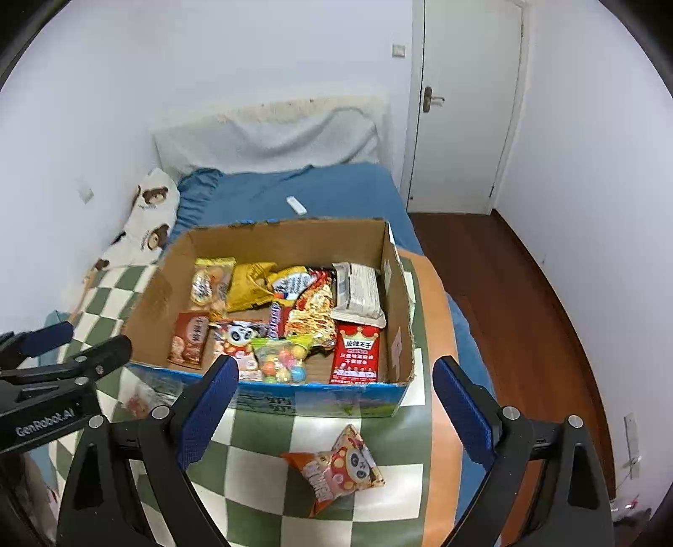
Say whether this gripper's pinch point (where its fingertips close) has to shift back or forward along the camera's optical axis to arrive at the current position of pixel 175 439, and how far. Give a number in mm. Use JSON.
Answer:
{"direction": "back", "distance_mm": 72}

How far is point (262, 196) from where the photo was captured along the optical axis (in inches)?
49.74

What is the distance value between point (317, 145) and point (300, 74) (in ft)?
1.510

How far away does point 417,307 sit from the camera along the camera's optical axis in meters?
0.352

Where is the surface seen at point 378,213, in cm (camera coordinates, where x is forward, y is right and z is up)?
(112.6, 19.8, 31.0)

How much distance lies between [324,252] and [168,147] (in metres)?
1.607

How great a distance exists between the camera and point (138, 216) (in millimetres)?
1034

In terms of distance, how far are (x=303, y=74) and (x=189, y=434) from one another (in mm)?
1608

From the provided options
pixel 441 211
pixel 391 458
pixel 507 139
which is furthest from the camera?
pixel 441 211

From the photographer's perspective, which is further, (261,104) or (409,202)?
(409,202)

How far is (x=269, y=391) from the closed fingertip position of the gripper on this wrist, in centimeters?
12.0

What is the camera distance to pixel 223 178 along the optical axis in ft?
4.580

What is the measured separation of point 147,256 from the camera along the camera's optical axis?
38.28 inches

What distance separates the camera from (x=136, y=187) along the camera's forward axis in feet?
3.681

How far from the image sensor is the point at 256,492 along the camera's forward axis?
217 mm

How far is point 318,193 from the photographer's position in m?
1.255

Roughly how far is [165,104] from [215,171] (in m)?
0.610

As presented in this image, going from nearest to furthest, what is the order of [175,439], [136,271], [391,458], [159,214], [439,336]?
[175,439] < [391,458] < [439,336] < [136,271] < [159,214]

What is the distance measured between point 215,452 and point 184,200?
4.623 ft

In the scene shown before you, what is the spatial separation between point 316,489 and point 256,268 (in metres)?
0.309

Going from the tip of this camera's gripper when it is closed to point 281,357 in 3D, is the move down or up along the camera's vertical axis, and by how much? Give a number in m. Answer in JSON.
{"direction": "down", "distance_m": 0.048}

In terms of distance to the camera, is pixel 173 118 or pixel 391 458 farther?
pixel 173 118

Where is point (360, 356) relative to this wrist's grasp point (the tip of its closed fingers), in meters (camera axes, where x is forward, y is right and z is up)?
(0.181, 0.031, -0.053)

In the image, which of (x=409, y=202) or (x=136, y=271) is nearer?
(x=136, y=271)

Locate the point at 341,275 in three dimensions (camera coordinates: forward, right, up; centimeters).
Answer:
(38.6, 1.1, 1.2)

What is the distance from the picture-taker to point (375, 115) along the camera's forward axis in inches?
50.07

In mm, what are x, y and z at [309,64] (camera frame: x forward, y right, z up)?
(1063, -139, 1214)
